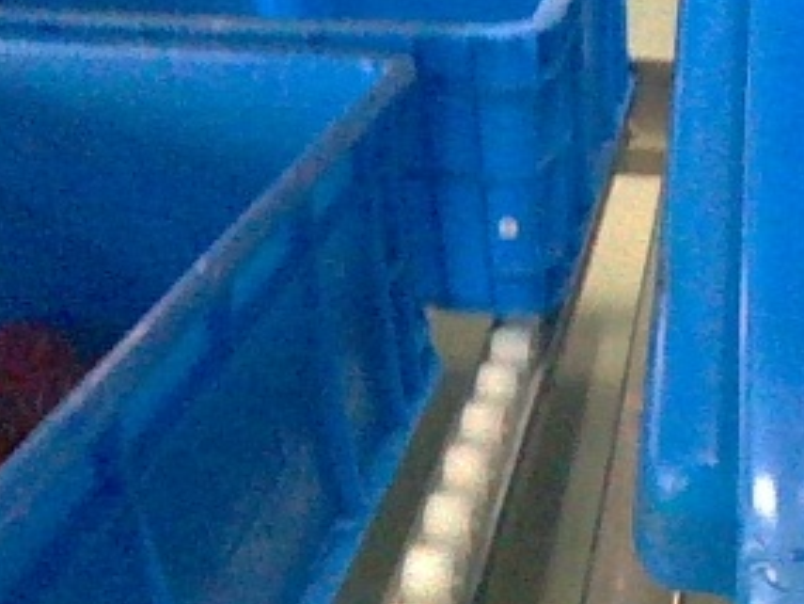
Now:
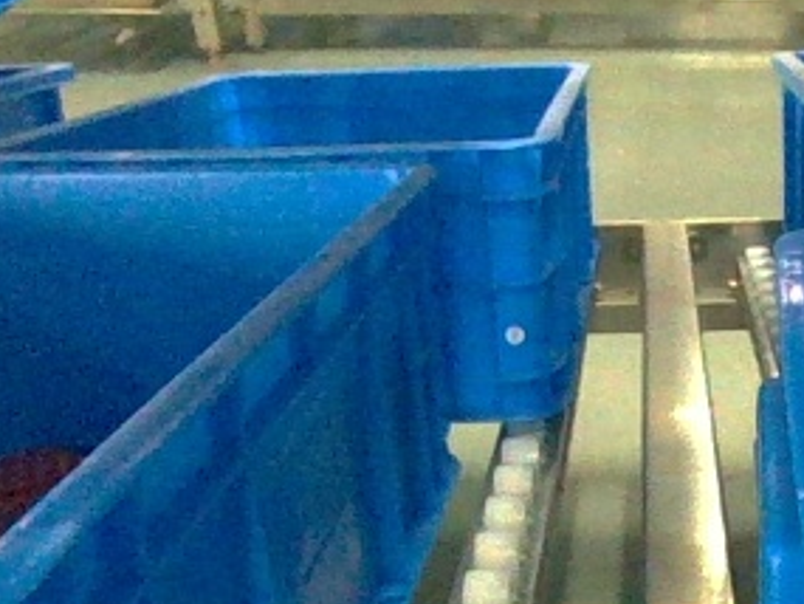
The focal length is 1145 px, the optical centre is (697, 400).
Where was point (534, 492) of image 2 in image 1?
[517, 396]
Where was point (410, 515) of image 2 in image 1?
[375, 433]
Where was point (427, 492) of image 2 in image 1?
[397, 405]
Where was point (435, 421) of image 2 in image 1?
[413, 326]
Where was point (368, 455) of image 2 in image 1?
[319, 395]
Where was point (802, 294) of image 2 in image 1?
hidden
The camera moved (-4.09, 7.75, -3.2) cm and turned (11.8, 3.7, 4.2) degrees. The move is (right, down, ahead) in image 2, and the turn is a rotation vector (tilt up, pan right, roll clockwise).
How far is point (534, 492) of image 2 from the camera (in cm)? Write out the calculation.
Same point in image 1: (517, 396)
Lens distortion: small
With the camera's turn undone = (517, 396) rotated by (-11.8, -3.7, -4.2) degrees = (444, 653)
Parallax in y = 653 - 492 = 161 px
Pixels from centre = 653 - 400 = 253 px
Depth = (focal length * move down - pixels from centre * move ahead) / parallax = (1145 * 7.75 - 253 * (-3.2)) / 161 = (8873.75 - (-809.6)) / 161 = 9683.35 / 161 = 60.1 cm
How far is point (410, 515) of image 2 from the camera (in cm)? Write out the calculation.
Same point in image 1: (375, 433)
Lens distortion: small
With the camera's turn undone = (375, 433) rotated by (-11.8, -3.7, -4.2) degrees = (295, 705)
Parallax in y = 705 - 515 = 190 px
Pixels from centre = 705 - 400 = 305 px
Depth = (focal length * move down - pixels from centre * move ahead) / parallax = (1145 * 7.75 - 305 * (-3.2)) / 190 = (8873.75 - (-976)) / 190 = 9849.75 / 190 = 51.8 cm
